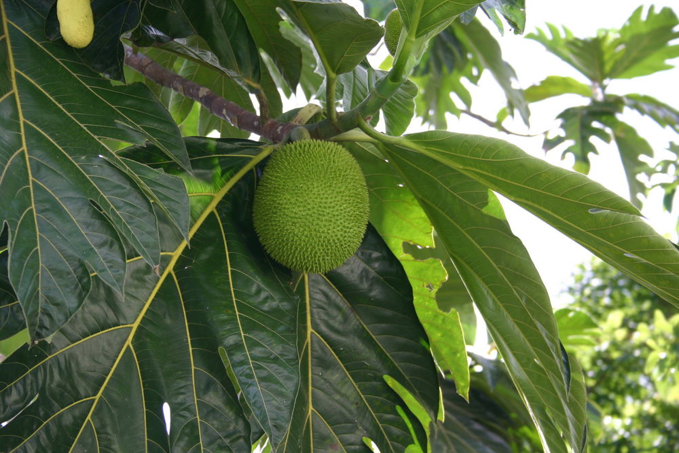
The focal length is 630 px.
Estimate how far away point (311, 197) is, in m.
0.92
